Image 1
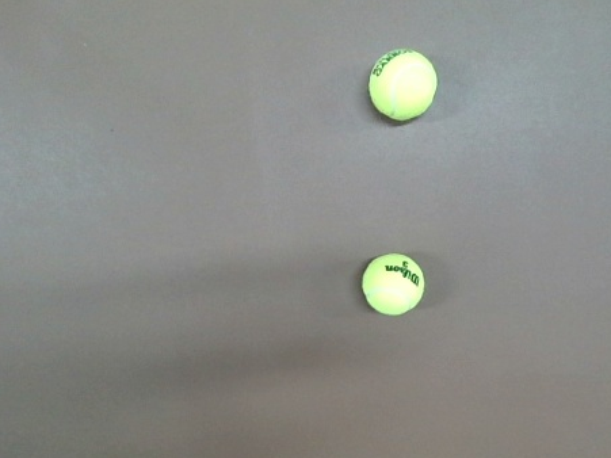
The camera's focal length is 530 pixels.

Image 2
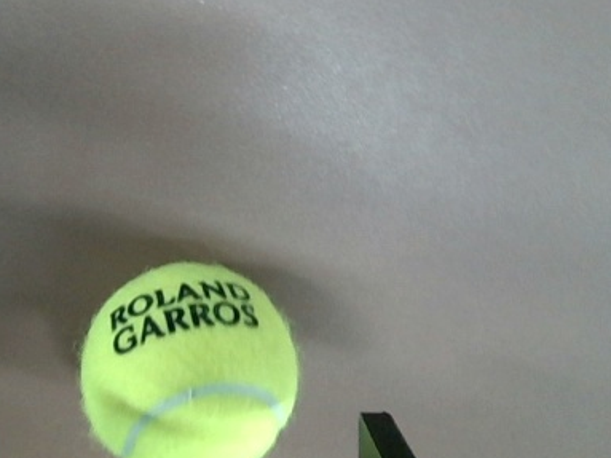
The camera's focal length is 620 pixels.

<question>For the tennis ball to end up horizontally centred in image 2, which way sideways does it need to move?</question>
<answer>right</answer>
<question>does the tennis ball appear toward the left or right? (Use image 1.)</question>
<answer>right</answer>
